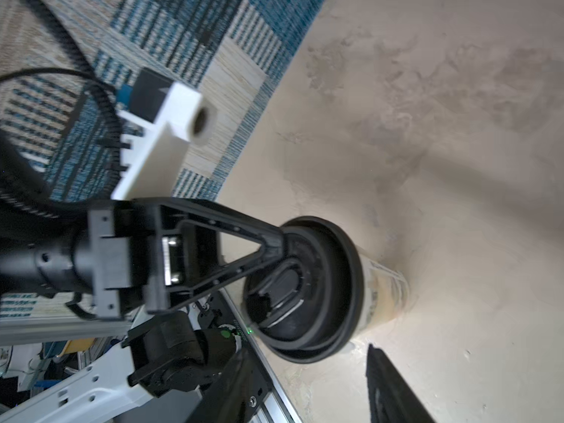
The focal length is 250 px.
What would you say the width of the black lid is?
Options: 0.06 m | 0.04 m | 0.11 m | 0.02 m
0.06 m
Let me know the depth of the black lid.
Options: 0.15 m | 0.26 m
0.15 m
